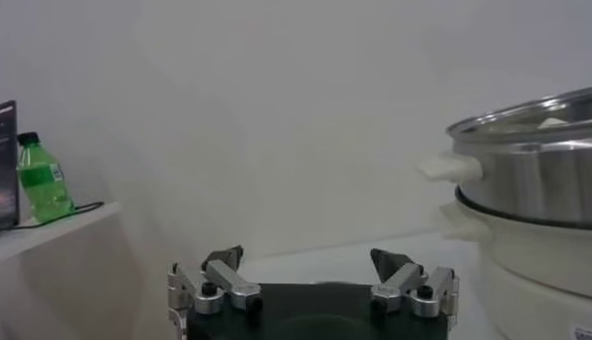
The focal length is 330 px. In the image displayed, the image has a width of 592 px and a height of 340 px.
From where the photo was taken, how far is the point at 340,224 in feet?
2.25

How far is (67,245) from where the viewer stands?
0.89 m

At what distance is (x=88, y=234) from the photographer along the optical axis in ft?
2.83

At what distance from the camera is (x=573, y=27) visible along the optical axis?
51.9 cm

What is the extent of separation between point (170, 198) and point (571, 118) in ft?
2.46

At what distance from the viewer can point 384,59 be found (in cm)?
60.4

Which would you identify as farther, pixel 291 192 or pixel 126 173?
pixel 126 173

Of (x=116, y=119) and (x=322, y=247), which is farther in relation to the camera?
(x=116, y=119)

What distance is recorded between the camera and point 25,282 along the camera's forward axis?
0.97m

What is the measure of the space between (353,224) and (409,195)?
0.13 meters

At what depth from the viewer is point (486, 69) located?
56.6cm

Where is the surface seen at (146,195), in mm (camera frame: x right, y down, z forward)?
(-363, 63, 791)

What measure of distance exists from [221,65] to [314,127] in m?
0.23

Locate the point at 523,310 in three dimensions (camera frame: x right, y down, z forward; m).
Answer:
(0.201, 0.124, 0.287)

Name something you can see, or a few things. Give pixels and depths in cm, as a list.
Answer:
- steamer (543, 176): 23.7 cm
- green bottle (43, 176): 57.8 cm

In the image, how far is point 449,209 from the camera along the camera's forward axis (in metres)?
0.36

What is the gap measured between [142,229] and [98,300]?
29.1cm

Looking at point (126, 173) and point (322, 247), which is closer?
point (322, 247)
